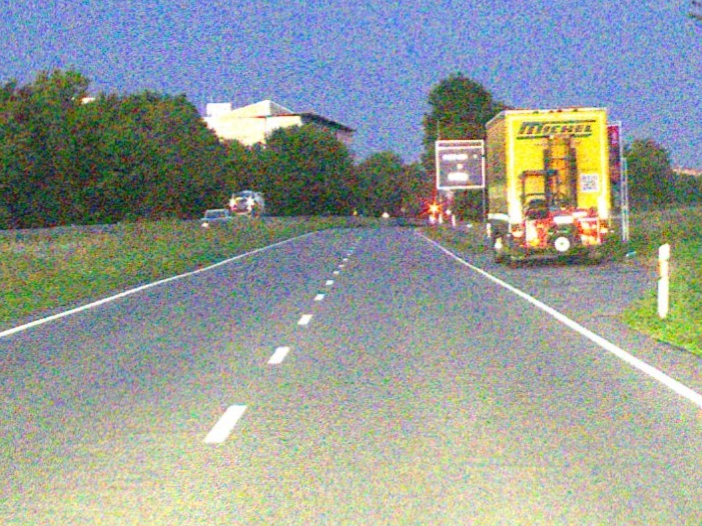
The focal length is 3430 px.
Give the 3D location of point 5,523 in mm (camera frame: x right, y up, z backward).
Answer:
(-1683, -1264, -16808)

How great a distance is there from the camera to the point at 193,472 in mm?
19808

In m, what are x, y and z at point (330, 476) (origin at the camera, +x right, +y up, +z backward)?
(-0.12, -1.22, -19.80)

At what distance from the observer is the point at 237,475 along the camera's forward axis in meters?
19.7

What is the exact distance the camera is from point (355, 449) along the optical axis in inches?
856

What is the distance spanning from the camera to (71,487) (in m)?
19.0

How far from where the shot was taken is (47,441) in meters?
22.7

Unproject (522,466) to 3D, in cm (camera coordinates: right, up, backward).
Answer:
(101, -119, -2020)

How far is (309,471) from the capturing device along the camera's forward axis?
1984cm

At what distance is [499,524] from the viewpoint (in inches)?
653

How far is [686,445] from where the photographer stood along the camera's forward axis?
21969 mm

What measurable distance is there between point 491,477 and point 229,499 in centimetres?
197

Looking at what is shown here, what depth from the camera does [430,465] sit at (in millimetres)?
20298
